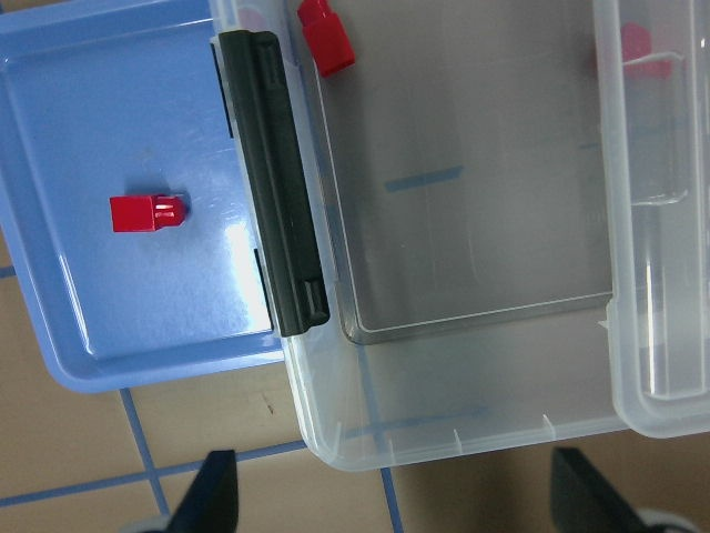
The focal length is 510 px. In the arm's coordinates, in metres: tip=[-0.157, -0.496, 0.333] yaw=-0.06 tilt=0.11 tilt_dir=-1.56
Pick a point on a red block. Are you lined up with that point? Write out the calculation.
Red block: pixel (134, 213)
Spot straight below the gripper: (368, 255)
Gap right in the picture ≈ -0.203 m
Gap up in the picture ≈ 0.045 m
Picture right, in the arm's axes = (cos(yaw), sin(yaw)) = (cos(-0.06), sin(-0.06)) = (0.998, -0.060)
Picture up, in the arm's axes = (-sin(yaw), cos(yaw)) = (0.060, 0.998)
Move = gap right × picture right + gap up × picture up = -0.203 × (0.998, -0.060) + 0.045 × (0.060, 0.998) = (-0.200, 0.057) m
Target = tip + move = (-0.157, -0.496) + (-0.200, 0.057) = (-0.357, -0.439) m
Length of the move = √((-0.200)² + 0.057²) = 0.208 m
Lined up (within 0.02 m)? 0.208 ≥ 0.02, so no
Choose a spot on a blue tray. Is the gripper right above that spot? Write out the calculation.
Blue tray: pixel (112, 111)
Spot straight below the gripper: (368, 255)
Gap right in the picture ≈ -0.226 m
Gap up in the picture ≈ 0.134 m
Picture right, in the arm's axes = (cos(yaw), sin(yaw)) = (cos(-0.06), sin(-0.06)) = (0.998, -0.060)
Picture up, in the arm's axes = (-sin(yaw), cos(yaw)) = (0.060, 0.998)
Move = gap right × picture right + gap up × picture up = -0.226 × (0.998, -0.060) + 0.134 × (0.060, 0.998) = (-0.218, 0.147) m
Target = tip + move = (-0.157, -0.496) + (-0.218, 0.147) = (-0.375, -0.349) m
Length of the move = √((-0.218)² + 0.147²) = 0.263 m
Lined up (within 0.02 m)? 0.263 ≥ 0.02, so no
